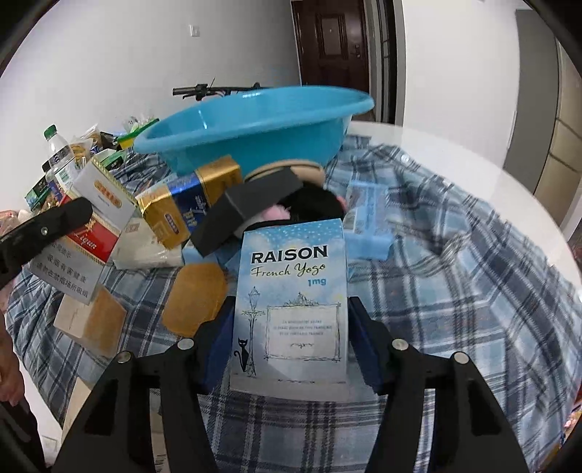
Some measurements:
pixel <464, 141> or pixel <445, 232> in front = pixel <445, 232>
distance camera to pixel <382, 98> = 243.9 cm
line length pixel <287, 280> to pixel <464, 141> = 180.6 cm
range to pixel <321, 407> = 10.5 cm
